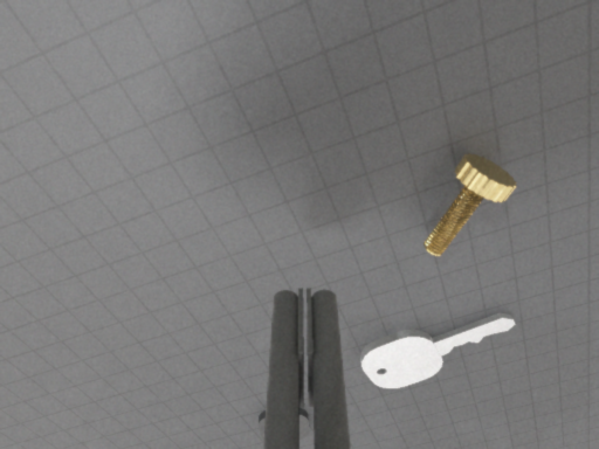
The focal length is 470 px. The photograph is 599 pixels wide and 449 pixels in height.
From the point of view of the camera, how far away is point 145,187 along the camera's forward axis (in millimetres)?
121

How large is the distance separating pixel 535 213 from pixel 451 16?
6.4 cm

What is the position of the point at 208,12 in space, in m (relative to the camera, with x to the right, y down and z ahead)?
(-0.019, -0.044, 0.097)

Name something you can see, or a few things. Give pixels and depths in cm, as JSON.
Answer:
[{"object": "key", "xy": [421, 351], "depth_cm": 16.4}, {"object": "bolt", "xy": [479, 182], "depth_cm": 11.1}]

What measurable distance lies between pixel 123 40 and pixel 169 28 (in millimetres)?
10

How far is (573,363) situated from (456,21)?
0.143 meters

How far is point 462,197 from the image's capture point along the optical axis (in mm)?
119

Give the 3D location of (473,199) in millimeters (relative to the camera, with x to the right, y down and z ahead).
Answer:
(44, -6, 118)

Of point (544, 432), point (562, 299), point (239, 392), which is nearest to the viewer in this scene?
point (562, 299)

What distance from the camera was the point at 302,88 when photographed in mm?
108

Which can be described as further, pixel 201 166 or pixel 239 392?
pixel 239 392

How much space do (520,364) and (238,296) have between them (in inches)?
4.40

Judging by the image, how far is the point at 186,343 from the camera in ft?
0.523

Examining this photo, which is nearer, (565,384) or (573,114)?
(573,114)

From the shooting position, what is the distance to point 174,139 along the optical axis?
0.373 ft

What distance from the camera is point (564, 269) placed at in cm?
14.8

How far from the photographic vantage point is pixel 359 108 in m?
0.111

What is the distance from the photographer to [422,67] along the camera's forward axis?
0.349 ft
